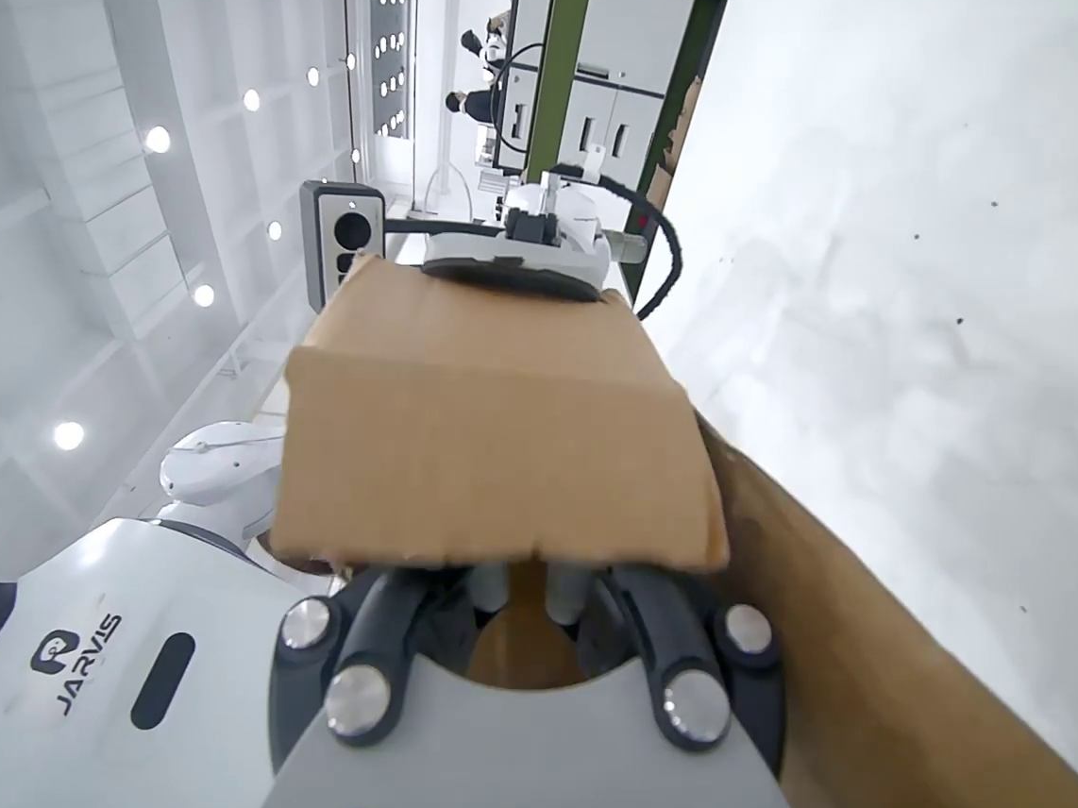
the cardboard at <458, 421> physical width (mm): 77
